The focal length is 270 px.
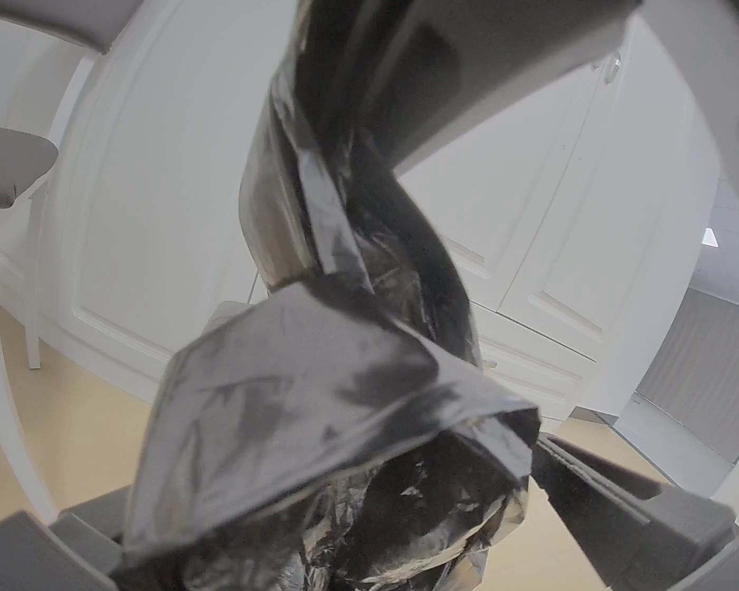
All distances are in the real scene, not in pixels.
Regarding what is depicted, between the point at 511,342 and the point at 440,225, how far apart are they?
27.3 cm

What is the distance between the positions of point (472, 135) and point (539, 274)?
0.914ft

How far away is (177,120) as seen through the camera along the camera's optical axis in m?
0.321

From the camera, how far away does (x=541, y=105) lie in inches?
14.26

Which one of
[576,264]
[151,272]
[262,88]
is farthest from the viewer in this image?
[576,264]

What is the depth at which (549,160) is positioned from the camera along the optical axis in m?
0.394

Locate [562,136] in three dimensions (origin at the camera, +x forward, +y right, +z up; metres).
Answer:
(0.381, 0.343, 0.295)

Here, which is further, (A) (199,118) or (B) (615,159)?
(B) (615,159)

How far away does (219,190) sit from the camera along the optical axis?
0.362 metres

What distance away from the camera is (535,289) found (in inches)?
18.25

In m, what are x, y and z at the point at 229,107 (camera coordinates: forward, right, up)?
(0.327, -0.206, 0.268)

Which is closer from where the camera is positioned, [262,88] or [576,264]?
[262,88]

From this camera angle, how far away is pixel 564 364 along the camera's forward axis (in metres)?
0.525

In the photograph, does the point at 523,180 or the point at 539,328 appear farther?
the point at 539,328

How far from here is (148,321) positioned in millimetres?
404

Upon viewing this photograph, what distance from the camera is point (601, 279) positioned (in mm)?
477

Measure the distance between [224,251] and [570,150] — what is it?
2.038 ft

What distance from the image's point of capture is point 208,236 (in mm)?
379

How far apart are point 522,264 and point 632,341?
1.731 meters

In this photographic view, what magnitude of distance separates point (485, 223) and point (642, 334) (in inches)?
76.45

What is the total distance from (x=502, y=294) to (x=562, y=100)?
15.25 inches

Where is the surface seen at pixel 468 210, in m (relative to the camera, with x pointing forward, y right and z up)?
(0.409, 0.156, 0.138)

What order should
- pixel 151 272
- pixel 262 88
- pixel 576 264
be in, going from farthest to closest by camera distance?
pixel 576 264, pixel 151 272, pixel 262 88
